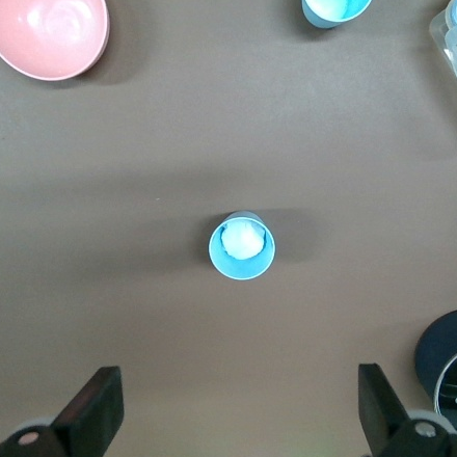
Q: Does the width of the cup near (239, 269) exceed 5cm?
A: Yes
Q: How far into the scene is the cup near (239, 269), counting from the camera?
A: 50.0cm
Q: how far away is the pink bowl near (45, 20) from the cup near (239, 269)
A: 37.1cm
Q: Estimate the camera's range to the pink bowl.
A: 46.2cm
